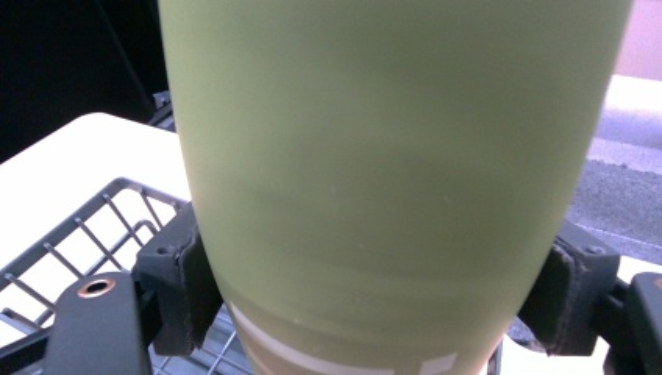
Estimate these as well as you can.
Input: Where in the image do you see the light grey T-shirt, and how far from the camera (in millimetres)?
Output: I can't answer that: there isn't a light grey T-shirt in the photo.
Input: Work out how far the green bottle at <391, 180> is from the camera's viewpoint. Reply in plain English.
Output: Approximately 43 mm.
